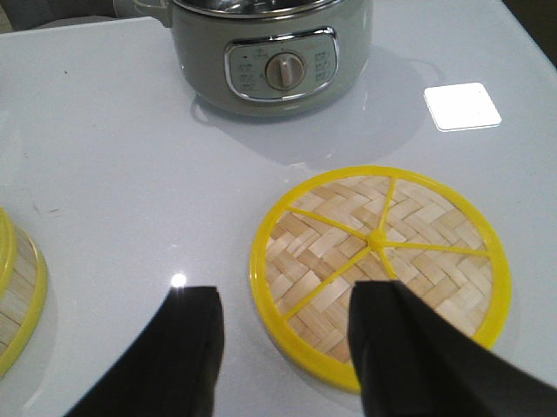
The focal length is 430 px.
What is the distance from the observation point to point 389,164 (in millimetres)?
474

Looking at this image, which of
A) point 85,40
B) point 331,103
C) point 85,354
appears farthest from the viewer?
point 85,40

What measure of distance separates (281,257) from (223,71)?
8.48 inches

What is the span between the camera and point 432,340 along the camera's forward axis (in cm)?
7.9

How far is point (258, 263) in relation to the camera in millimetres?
384

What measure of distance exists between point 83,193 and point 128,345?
0.20 m

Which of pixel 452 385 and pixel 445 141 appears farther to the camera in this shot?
pixel 445 141

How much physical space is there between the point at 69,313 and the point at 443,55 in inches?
21.66

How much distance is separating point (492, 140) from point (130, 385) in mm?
501

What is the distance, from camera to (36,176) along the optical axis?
503mm

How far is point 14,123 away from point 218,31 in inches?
12.73

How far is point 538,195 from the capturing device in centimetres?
43.3

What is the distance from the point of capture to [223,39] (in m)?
0.44

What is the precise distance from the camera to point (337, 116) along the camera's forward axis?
53.0 centimetres

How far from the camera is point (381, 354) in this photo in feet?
0.27

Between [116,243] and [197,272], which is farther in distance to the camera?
[116,243]

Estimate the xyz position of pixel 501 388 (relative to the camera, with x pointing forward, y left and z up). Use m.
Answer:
(0.065, -0.034, -0.029)

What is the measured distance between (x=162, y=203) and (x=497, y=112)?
402mm

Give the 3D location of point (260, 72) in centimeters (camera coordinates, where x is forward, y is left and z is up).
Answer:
(44.9, 1.6, 13.2)

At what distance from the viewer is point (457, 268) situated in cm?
35.7

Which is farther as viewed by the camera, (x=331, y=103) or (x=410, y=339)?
(x=331, y=103)

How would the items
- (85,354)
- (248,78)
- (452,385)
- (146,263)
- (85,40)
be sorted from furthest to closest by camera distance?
(85,40) → (248,78) → (146,263) → (85,354) → (452,385)

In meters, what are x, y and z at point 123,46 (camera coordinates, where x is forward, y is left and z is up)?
(0.665, 0.235, 0.234)
